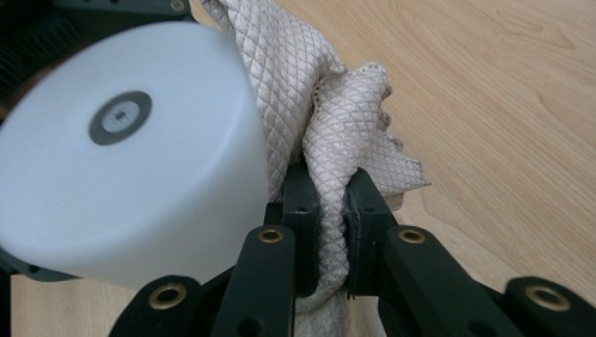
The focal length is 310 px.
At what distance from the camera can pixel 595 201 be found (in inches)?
6.24

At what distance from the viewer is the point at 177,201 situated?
7.1 centimetres

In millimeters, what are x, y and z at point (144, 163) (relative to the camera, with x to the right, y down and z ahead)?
(-38, -1, 76)

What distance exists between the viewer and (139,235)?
2.74 inches

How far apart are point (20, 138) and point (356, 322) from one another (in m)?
0.153

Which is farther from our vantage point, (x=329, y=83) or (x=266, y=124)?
(x=329, y=83)

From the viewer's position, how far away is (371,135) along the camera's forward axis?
0.322 ft

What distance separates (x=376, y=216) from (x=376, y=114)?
1.49 inches

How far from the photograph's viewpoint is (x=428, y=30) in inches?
9.66

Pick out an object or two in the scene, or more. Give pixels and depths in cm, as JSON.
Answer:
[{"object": "white quilted cloth", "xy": [331, 132], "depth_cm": 9.1}]

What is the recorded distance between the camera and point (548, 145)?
17.8cm

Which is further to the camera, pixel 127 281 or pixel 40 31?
pixel 40 31

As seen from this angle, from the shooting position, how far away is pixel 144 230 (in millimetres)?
70

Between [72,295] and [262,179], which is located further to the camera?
[72,295]

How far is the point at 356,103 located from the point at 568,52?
211 mm

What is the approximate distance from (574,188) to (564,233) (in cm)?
2.8

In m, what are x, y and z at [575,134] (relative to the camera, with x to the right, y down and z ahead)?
(0.164, -0.020, 0.179)

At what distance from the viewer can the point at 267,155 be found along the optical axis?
79mm
